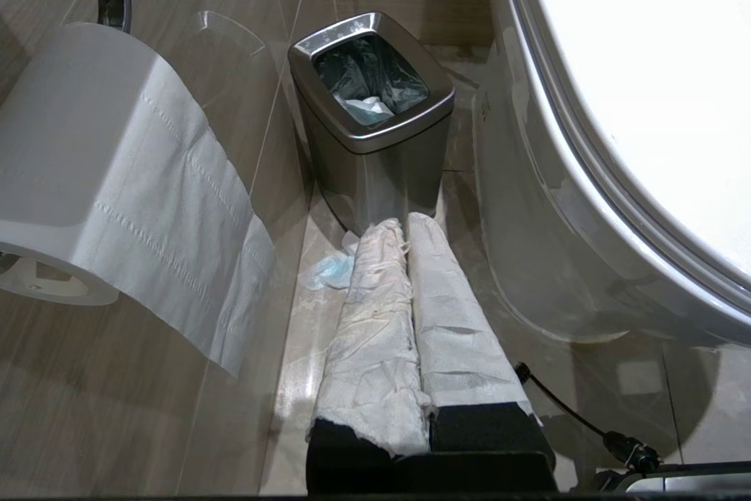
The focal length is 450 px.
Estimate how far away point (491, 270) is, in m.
0.767
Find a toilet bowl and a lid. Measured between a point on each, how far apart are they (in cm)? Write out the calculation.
Toilet bowl: pixel (638, 105), depth ≈ 35.4 cm
Lid: pixel (362, 138), depth ≈ 57.8 cm
Offset across the image ≈ 21.8 cm
Depth offset = 57.8 - 35.4 = 22.4 cm
Straight-line distance = sqrt(offset across the image^2 + depth offset^2) = sqrt(21.8^2 + 22.4^2) = 31.3 cm
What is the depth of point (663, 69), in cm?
36.8
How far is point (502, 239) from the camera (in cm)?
69.0
